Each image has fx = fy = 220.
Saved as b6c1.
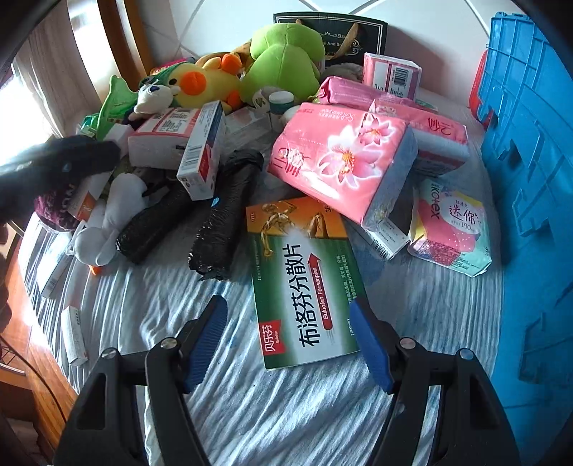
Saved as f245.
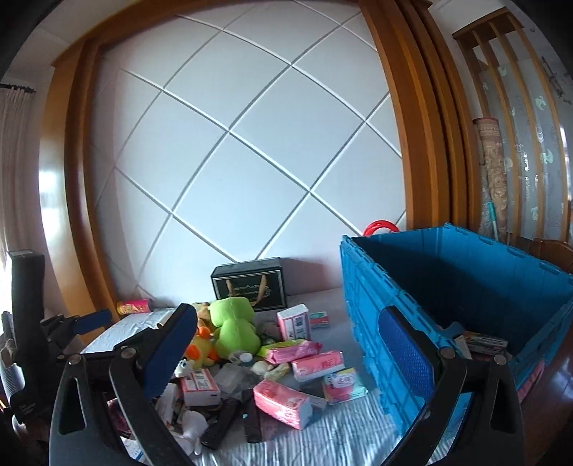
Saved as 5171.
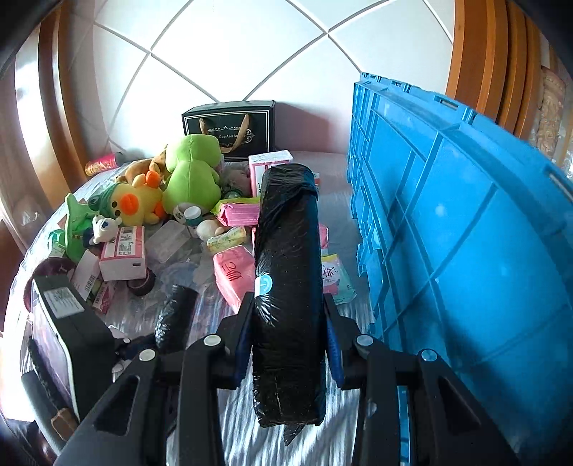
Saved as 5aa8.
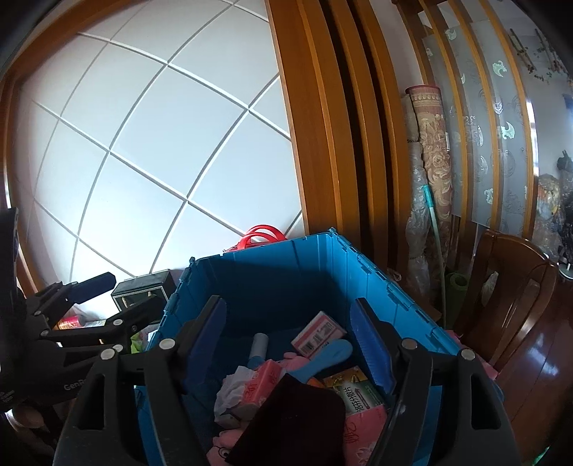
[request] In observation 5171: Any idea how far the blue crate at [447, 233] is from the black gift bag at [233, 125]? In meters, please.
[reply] 0.625
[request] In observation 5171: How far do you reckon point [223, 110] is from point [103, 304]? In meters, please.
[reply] 0.571
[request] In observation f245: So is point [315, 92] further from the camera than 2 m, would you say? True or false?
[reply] False
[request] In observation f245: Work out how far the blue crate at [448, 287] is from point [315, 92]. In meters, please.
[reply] 0.933
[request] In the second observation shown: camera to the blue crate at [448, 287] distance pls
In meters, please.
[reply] 0.592
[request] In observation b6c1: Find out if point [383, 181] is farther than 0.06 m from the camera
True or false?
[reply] True
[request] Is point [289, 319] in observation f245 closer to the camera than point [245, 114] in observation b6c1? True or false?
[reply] False
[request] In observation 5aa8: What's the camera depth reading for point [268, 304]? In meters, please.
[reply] 0.638
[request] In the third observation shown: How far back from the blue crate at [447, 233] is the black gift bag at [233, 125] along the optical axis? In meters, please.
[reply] 0.467
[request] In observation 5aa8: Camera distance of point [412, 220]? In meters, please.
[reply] 0.895
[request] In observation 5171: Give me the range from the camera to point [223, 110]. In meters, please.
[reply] 0.532
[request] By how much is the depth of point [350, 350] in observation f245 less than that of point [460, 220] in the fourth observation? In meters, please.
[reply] 0.411
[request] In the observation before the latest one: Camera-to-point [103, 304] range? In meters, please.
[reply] 0.283
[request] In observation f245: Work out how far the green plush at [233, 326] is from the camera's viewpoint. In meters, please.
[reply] 0.591
